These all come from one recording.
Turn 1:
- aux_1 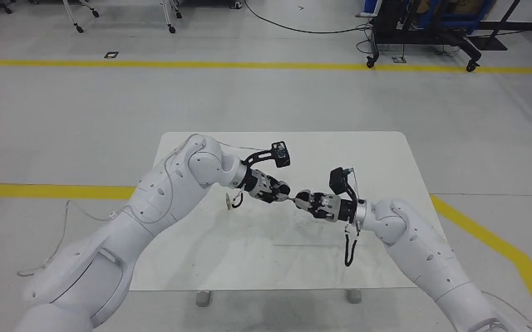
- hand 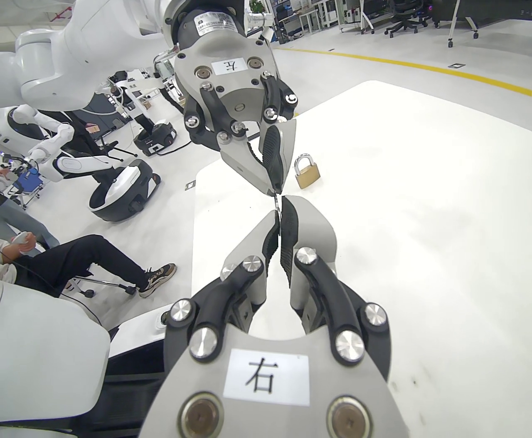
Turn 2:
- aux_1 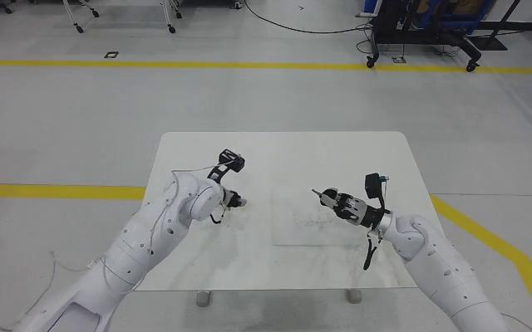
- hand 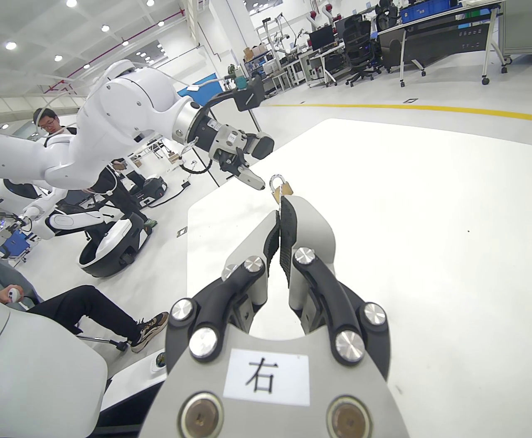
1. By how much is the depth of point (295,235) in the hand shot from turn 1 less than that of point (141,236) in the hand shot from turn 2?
2.156 meters
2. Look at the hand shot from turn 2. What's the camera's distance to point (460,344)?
0.156 meters
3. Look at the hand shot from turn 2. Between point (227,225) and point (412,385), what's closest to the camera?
point (412,385)
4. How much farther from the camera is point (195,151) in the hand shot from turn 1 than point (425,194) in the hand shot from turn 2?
2.364 meters
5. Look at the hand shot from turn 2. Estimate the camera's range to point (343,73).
4.502 meters
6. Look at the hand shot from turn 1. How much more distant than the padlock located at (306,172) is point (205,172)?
0.242 meters
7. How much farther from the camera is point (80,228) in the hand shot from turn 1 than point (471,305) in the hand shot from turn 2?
2.315 meters
